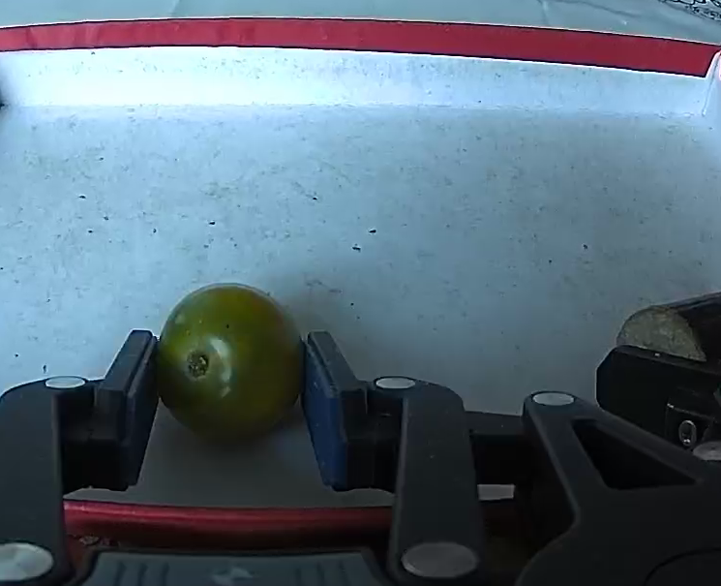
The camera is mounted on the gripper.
depth of point (189, 441) (cm): 16.2
d_depth(point (606, 20), point (405, 240)) (cm): 16.5
d(point (189, 441), point (439, 107)) (cm): 17.6
measured distance point (405, 240) to point (556, 44) (cm): 11.9
depth of point (556, 44) (cm): 27.7
